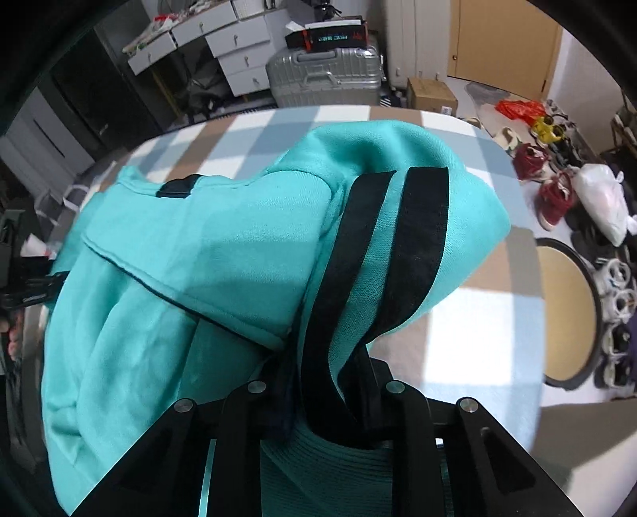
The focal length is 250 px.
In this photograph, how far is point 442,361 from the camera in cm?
12.8

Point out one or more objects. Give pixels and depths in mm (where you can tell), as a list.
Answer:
- round tray (565, 314)
- ribbed hem (319, 469): 73 mm
- garment (179, 278): 121 mm
- silver suitcase (327, 76): 705 mm

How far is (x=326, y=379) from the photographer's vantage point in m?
0.09

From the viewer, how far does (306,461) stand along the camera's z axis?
7.5 centimetres

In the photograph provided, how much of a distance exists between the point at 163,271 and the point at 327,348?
4.30 inches

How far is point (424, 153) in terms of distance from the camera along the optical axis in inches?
4.49

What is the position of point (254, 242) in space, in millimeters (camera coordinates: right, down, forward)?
(-33, -16, 114)

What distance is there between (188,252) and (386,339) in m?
0.13

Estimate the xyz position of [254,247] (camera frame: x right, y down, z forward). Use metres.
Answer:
(-0.033, -0.013, 0.113)

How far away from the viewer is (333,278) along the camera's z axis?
9.5cm

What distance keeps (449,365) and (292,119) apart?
0.29 metres

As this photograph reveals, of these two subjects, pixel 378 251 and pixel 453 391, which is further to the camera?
pixel 453 391

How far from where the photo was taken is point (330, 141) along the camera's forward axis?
127mm

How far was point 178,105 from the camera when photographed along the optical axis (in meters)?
1.09

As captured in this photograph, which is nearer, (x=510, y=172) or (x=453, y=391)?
(x=453, y=391)

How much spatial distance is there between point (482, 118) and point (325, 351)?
4.120 ft

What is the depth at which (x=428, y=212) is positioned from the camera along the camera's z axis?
89 millimetres

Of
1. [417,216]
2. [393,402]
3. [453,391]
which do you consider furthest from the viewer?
[453,391]
